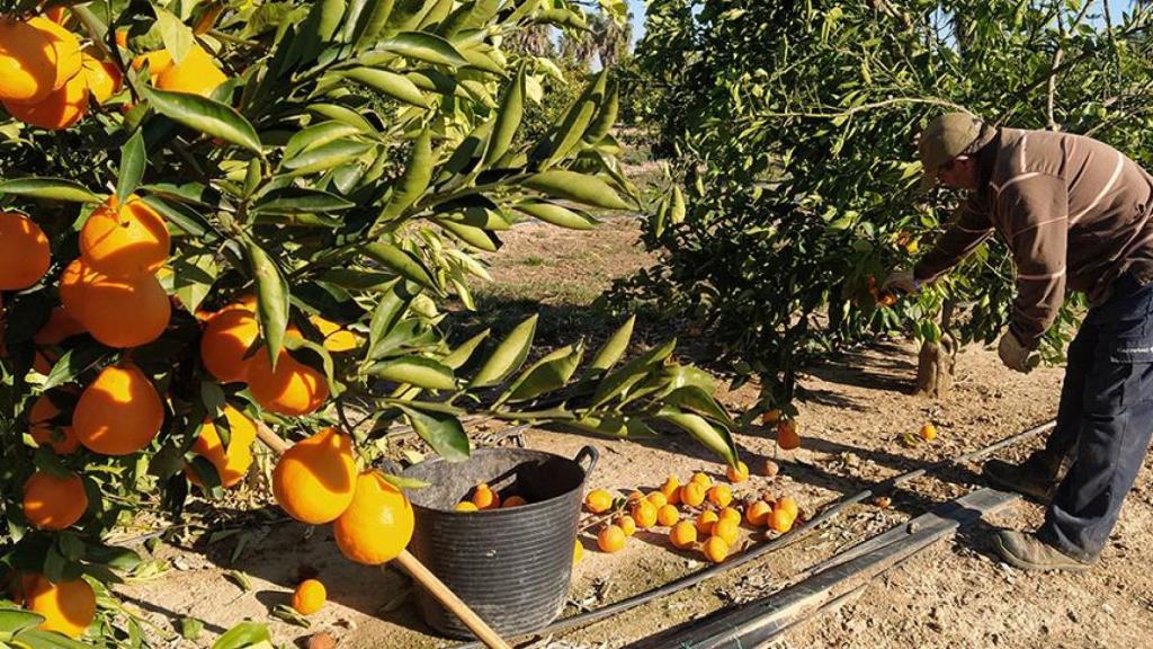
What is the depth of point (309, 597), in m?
2.69
